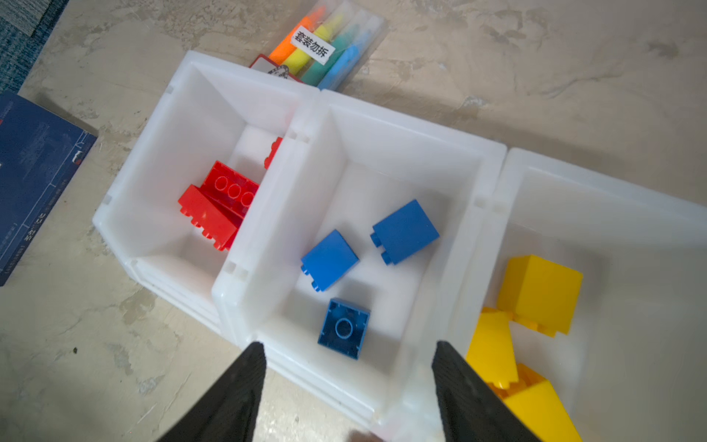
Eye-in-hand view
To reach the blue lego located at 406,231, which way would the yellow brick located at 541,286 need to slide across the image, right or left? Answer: left
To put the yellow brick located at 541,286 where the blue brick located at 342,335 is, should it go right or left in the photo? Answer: left
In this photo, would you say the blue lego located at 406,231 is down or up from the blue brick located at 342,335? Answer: up
